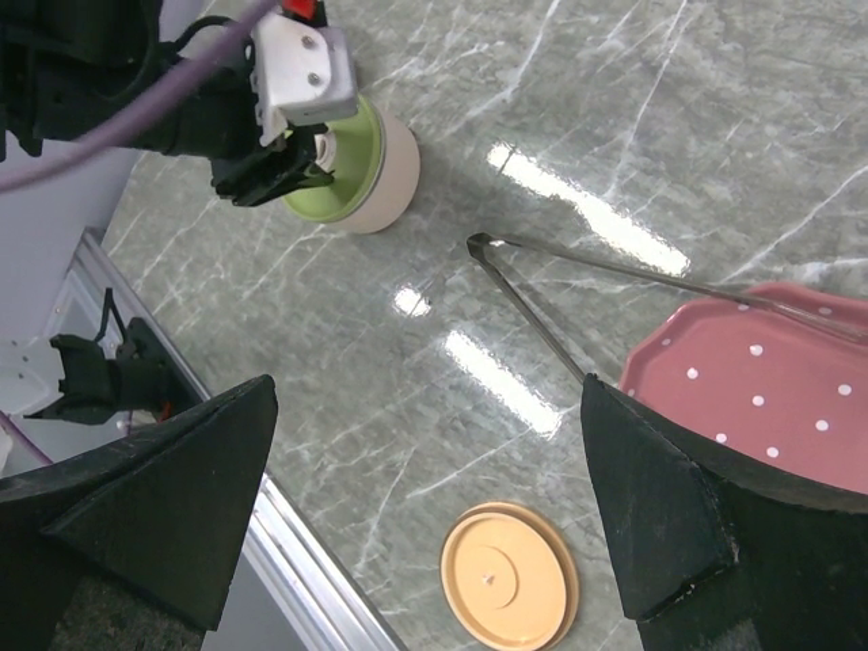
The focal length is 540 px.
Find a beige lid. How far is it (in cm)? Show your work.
Location: (507, 568)
Edge pixels: (441, 577), (577, 577)
Size in the image = 577 - 441 = 136 px
Actual size ≈ 11.1 cm
Depth = focal length × actual size / size in the image = 540 × 11.1 / 136 = 44.1 cm
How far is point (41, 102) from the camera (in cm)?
26.2
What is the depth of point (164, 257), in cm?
68.2
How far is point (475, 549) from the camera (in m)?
0.426
